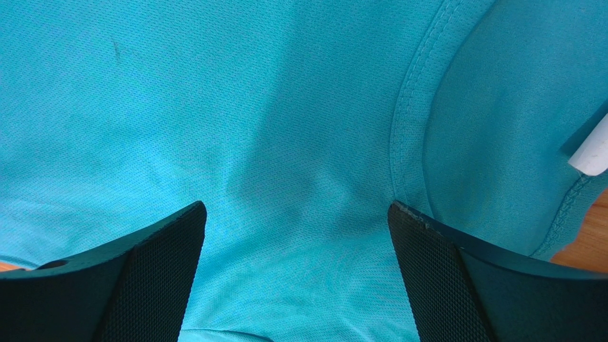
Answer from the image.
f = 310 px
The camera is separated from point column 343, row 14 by 11.7 centimetres.
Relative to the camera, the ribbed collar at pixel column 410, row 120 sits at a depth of 13.0 centimetres.
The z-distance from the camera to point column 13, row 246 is 21.8 centimetres.
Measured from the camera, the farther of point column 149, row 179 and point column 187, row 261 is point column 149, row 179.
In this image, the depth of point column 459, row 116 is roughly 12.5 centimetres.
